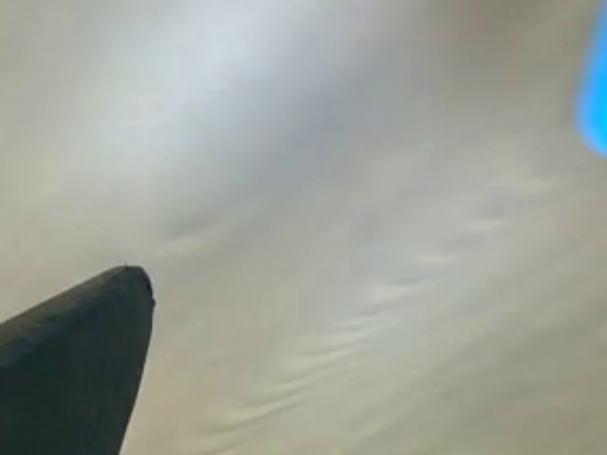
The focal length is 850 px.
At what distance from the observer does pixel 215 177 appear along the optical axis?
0.985 ft

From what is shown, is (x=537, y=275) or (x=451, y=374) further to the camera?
(x=451, y=374)

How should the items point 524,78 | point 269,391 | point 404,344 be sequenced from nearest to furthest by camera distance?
1. point 524,78
2. point 404,344
3. point 269,391

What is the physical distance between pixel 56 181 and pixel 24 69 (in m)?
0.041

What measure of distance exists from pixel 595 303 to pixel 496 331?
36 millimetres

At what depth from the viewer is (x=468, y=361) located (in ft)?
1.009

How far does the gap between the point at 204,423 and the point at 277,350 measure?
51 millimetres

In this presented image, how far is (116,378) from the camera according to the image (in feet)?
0.457

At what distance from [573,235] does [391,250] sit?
63 millimetres

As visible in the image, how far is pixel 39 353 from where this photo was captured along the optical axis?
0.373 ft

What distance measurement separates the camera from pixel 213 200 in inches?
11.99

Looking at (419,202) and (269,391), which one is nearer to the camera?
(419,202)

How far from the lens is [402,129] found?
0.274 meters

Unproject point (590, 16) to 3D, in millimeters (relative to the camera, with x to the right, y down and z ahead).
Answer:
(86, -63, 241)

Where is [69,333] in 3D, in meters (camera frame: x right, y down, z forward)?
(-0.031, 0.014, 0.122)

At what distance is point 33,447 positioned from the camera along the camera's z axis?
11.3cm

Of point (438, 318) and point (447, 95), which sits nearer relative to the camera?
point (447, 95)

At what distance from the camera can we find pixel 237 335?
32.9cm

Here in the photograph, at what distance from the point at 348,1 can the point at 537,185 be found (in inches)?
3.34

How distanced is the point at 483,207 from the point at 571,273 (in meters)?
0.038

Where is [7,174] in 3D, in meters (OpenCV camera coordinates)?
(-0.106, -0.020, 0.322)

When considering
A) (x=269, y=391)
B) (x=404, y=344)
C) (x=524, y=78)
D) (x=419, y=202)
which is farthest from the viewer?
(x=269, y=391)

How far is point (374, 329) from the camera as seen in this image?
312 millimetres
